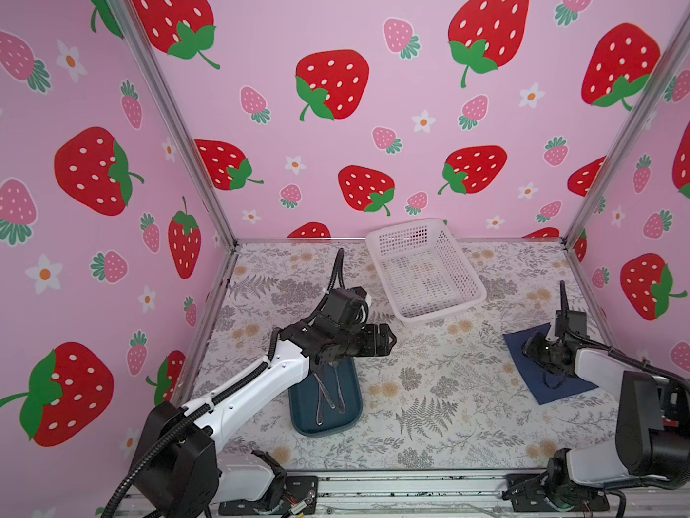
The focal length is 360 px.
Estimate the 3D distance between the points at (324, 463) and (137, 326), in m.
0.523
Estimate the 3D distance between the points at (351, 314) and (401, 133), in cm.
58.4
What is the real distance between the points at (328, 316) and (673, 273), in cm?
81.1
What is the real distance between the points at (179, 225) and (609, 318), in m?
1.282
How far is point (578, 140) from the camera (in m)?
1.002
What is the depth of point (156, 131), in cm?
91.5
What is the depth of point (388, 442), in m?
0.825
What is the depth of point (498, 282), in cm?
113.2
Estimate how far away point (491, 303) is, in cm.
107.4
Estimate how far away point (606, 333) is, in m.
1.064
